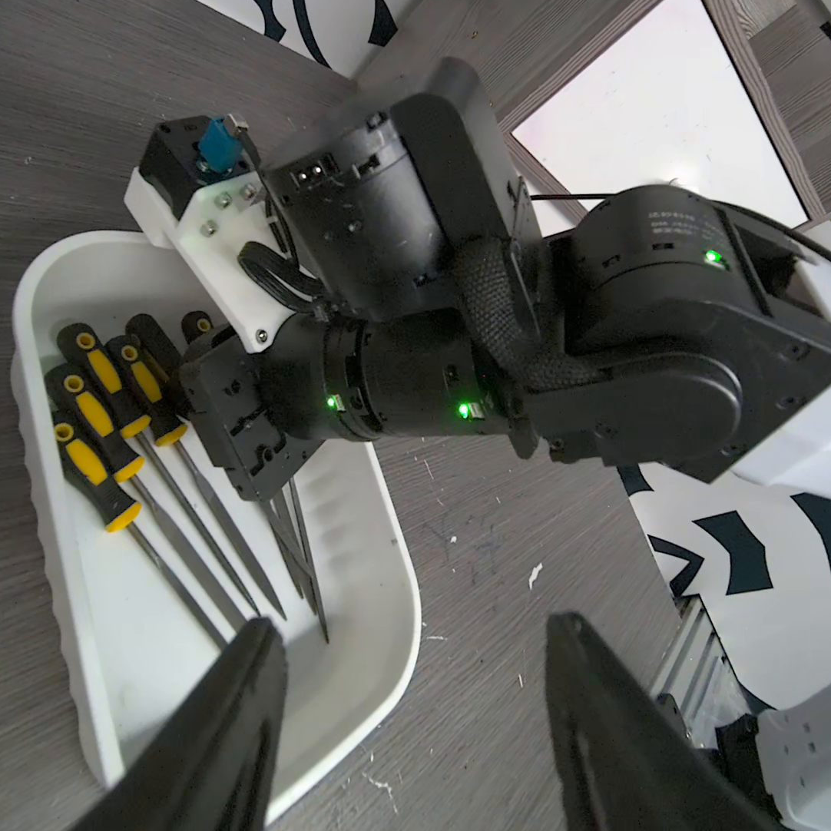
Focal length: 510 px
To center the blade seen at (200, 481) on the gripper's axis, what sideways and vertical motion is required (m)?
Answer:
0.12 m to the left / 0.10 m down
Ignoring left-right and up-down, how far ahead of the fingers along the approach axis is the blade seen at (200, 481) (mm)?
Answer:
167 mm
